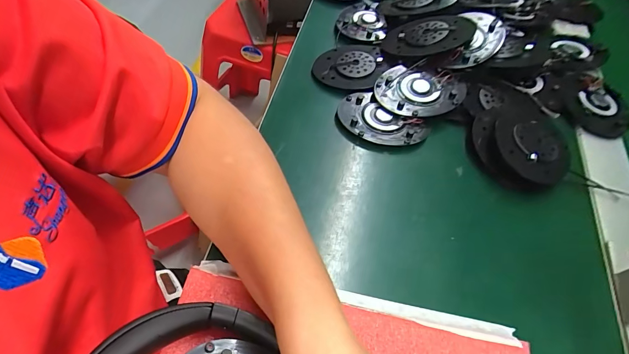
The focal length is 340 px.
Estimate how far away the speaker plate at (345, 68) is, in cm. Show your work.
Opposite edges: (311, 67), (389, 67)
Physical span ≈ 8.3 cm
Apparent span = 389 - 311 = 78 px
Depth = focal length * physical span / apparent span = 340 * 8.3 / 78 = 36.2 cm
